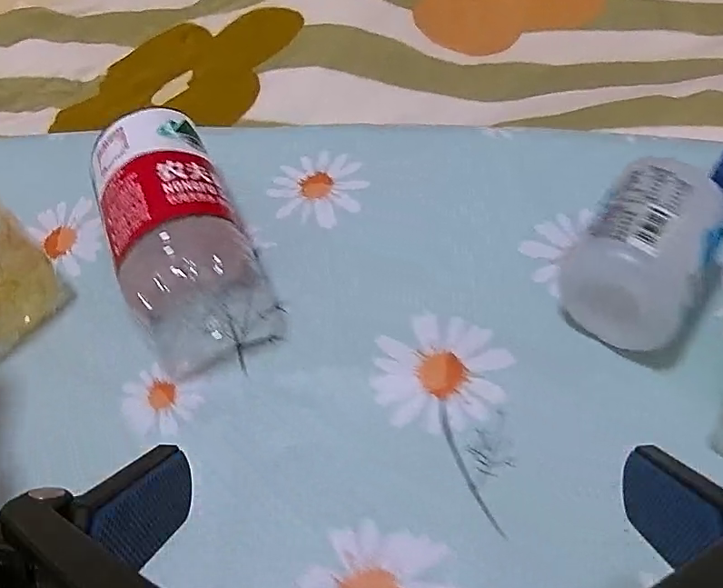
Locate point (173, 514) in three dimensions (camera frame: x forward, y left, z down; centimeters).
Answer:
(12.1, 3.6, 4.2)

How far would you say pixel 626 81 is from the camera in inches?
24.46

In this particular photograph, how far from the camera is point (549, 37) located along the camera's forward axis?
0.696 m

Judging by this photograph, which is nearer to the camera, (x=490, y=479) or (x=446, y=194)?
(x=490, y=479)

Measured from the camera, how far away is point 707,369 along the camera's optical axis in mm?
282

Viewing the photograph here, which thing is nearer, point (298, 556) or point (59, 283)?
point (298, 556)

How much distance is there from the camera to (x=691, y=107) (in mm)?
508

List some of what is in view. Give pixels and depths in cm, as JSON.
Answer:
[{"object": "white cup", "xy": [647, 256], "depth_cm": 25.1}, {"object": "light blue daisy mat", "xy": [345, 370], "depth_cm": 29.8}, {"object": "red-labelled cup", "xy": [177, 243], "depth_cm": 27.5}]

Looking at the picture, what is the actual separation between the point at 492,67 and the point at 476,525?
1.778 ft

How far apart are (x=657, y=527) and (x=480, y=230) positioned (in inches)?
9.19

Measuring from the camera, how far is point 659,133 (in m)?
0.487

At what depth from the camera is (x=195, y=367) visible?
0.997 ft

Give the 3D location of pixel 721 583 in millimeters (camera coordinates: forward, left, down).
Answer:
(63, -40, 33)

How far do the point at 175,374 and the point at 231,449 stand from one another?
0.047 meters

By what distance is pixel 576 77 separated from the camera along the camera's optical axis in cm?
64.7

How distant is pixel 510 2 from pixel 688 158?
0.463 metres

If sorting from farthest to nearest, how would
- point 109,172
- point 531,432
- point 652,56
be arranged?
point 652,56
point 109,172
point 531,432

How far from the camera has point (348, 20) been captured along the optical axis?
676 millimetres
